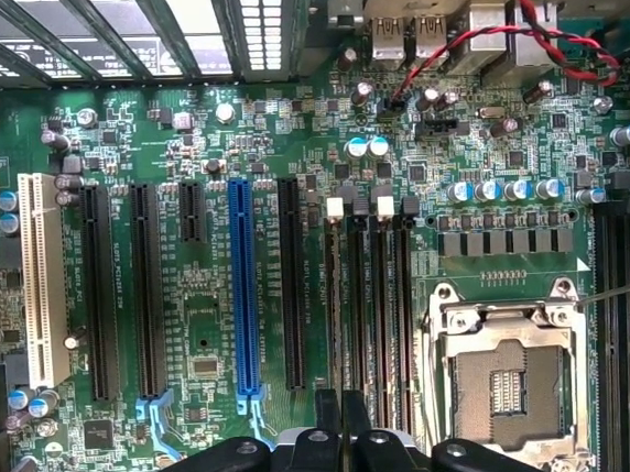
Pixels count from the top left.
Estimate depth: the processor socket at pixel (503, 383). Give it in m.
The camera is 0.197 meters from the processor socket at pixel (503, 383).
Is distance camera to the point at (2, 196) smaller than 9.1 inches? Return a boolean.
true
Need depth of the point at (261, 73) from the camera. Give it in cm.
That's 17.7 centimeters.
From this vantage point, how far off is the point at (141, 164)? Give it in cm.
It's roughly 18.4 centimeters from the lens.
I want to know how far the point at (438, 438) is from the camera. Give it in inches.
That's 7.6 inches.
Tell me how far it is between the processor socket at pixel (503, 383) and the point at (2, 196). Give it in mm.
Straight line: 230 millimeters.
